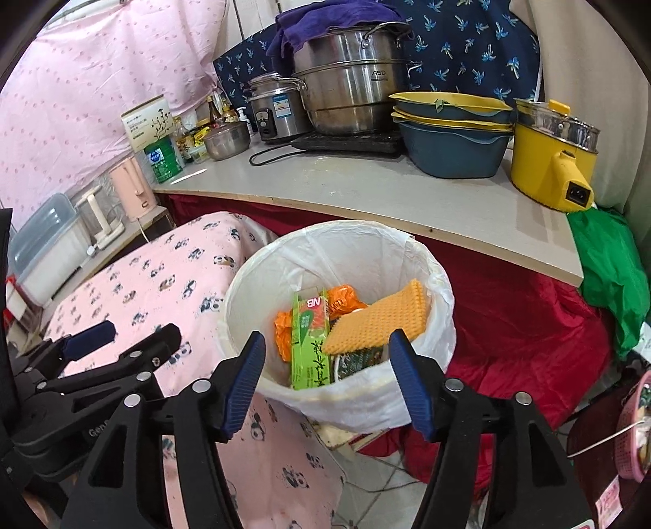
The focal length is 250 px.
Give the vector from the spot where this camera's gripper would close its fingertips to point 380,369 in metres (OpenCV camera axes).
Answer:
(0.039, 0.035, 0.048)

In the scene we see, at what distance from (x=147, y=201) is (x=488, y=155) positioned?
3.541ft

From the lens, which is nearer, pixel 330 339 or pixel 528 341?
pixel 330 339

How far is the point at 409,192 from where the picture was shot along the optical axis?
0.363 meters

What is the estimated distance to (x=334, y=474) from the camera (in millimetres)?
258

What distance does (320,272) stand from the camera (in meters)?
0.392

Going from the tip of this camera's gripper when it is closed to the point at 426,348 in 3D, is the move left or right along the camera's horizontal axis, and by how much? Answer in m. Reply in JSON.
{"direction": "right", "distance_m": 0.077}

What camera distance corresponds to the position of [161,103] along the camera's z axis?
686 millimetres

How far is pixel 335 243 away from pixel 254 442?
0.916 ft

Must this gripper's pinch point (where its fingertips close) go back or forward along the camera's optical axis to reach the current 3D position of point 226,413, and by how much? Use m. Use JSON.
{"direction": "back", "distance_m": 0.066}

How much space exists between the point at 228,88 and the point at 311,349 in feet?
4.585

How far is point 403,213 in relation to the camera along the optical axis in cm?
31.8

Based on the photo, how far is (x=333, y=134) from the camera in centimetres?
53.9

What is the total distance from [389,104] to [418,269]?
1.342 ft

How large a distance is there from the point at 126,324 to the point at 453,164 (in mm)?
596

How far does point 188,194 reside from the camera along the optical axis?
2.101 feet

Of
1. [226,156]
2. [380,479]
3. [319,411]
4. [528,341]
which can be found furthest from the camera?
[226,156]

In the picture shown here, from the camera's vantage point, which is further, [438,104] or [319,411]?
[438,104]

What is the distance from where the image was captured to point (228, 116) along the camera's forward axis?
979mm

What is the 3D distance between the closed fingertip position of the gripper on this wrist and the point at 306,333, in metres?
0.208

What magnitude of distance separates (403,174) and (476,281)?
0.234m

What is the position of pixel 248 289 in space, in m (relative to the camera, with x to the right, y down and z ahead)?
(-0.102, 0.021, 0.314)

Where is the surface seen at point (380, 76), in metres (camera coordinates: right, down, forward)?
(0.112, -0.416, 0.404)

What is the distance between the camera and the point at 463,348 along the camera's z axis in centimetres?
53.2

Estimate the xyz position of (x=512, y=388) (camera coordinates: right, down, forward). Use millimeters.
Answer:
(463, 287, 458)

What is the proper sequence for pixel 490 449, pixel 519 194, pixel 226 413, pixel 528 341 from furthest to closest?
pixel 490 449
pixel 528 341
pixel 519 194
pixel 226 413

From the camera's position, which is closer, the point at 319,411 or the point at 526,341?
the point at 319,411
